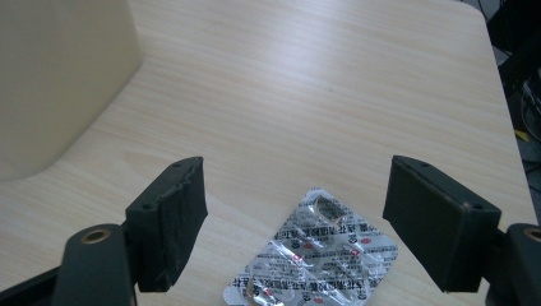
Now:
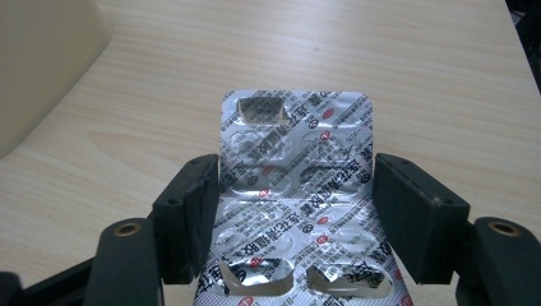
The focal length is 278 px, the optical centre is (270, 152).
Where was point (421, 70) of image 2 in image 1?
[421, 119]
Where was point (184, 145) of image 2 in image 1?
[211, 172]
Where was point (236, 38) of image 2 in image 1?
[259, 72]
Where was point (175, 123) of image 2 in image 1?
[203, 150]
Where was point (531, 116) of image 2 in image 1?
[510, 170]
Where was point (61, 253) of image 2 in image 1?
hidden
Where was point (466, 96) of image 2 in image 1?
[457, 147]
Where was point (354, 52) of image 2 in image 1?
[363, 96]
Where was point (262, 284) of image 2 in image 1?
out of view
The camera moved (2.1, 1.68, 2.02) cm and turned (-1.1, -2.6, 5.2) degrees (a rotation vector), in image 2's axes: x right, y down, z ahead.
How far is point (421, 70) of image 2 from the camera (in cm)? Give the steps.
Same point in image 1: (421, 119)
Lens distortion: small
Without the rotation = (421, 119) rotated by (1.1, 2.6, -5.2) degrees = (434, 98)
Disparity in y = 98 − 70 = 28 px
Pixels from centre = 98 − 152 = -54 px
Depth = (focal length × move down − pixels from centre × move ahead) ÷ disparity = (278 × 1.68 − (-54) × 2.02) ÷ 28 = (467.04 − (-109.08)) ÷ 28 = 576.12 ÷ 28 = 20.6 cm
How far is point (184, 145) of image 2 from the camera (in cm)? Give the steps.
Same point in image 1: (211, 172)
Lens distortion: small
Without the rotation = (211, 172) rotated by (1.1, 2.6, -5.2) degrees = (226, 171)
Disparity in x = 226 − 184 = 42 px
Pixels from centre = 226 − 270 = -44 px
Depth = (focal length × move right − pixels from centre × move ahead) ÷ disparity = (278 × 2.1 − (-44) × 2.02) ÷ 42 = (583.8 − (-88.88)) ÷ 42 = 672.68 ÷ 42 = 16.0 cm
